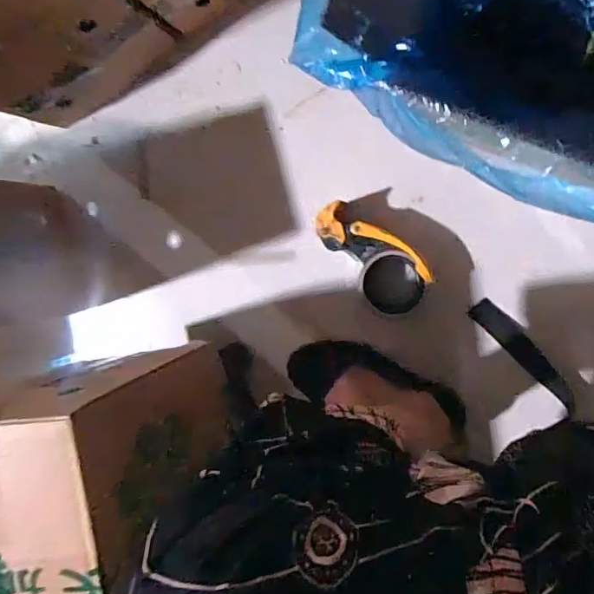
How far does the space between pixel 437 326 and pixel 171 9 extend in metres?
0.51

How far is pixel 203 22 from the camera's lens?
24.17 inches

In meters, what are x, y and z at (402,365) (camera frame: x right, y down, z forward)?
(0.145, 0.088, 0.637)

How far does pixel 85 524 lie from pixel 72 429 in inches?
2.94

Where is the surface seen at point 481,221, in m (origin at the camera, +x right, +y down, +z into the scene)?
(0.239, -0.098, 0.584)

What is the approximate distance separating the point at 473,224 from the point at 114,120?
1.679 feet

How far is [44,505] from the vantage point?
0.42 meters

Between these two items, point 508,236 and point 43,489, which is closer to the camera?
point 43,489

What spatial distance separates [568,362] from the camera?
22.99 inches

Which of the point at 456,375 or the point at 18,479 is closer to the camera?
the point at 18,479

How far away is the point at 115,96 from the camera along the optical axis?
683 mm

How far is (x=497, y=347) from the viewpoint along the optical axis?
608mm

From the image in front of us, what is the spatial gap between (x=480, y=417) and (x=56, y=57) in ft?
2.23

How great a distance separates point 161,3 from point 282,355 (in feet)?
1.48

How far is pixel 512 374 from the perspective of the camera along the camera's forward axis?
23.85 inches

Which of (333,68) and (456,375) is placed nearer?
(333,68)

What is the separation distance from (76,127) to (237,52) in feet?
0.80

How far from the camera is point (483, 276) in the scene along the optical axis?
59.8 centimetres

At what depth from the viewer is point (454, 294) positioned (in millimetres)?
609

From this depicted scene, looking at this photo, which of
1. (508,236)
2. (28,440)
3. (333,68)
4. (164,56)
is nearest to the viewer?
(333,68)

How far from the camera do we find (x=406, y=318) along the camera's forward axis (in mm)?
627

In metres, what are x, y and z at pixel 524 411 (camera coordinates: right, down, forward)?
(0.297, 0.146, 0.603)

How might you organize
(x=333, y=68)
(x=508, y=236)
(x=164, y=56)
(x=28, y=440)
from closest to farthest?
1. (x=333, y=68)
2. (x=28, y=440)
3. (x=508, y=236)
4. (x=164, y=56)
